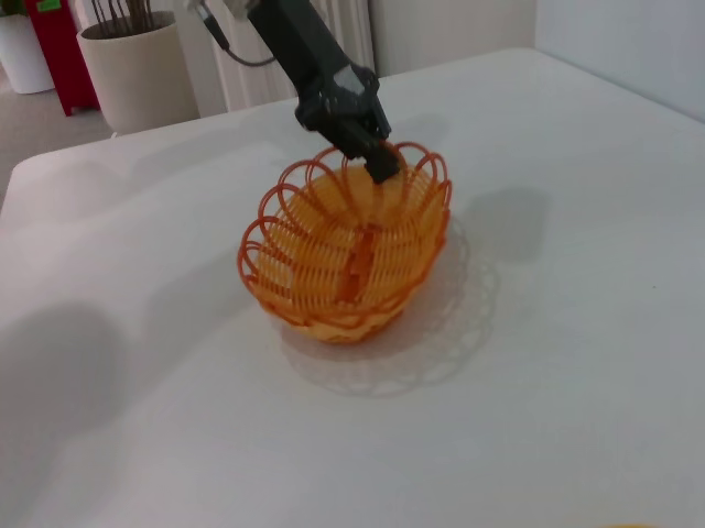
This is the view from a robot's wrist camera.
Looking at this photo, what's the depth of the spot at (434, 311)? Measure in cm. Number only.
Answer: 38.9
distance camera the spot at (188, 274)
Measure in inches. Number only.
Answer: 18.0
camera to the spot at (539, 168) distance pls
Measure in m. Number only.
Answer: 0.523
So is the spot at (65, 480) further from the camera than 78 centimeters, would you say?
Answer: No
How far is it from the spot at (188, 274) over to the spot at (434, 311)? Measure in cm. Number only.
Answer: 17.6
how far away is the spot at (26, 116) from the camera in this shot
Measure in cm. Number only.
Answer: 238.8
